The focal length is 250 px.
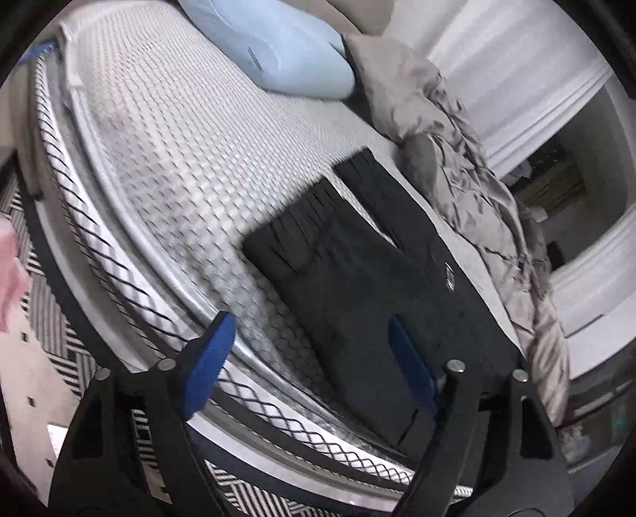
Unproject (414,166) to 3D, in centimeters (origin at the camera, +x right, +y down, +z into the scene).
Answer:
(28.3, -24.3, 61.0)

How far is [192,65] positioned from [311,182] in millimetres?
247

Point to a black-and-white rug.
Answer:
(51, 318)

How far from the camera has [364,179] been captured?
372 millimetres

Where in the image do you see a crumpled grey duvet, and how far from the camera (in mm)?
(456, 158), 726 mm

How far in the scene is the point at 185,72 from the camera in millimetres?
221

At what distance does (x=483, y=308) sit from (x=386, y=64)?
73.7 cm

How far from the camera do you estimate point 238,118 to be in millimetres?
244

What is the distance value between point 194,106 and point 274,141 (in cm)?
10.4

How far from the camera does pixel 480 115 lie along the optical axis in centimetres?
150.7

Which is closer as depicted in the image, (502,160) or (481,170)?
(481,170)

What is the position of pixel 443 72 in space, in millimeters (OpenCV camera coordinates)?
(1116, -1540, 1437)

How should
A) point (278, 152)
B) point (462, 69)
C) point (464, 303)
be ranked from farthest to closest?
1. point (462, 69)
2. point (464, 303)
3. point (278, 152)

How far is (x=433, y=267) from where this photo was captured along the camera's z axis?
0.379m

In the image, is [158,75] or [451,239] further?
[451,239]

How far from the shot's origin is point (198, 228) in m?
0.156

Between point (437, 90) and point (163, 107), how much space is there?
3.048ft

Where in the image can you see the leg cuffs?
(306,223)

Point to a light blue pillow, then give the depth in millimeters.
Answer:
(278, 52), 306 millimeters

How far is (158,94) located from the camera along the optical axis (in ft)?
0.583

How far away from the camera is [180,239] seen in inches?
5.75
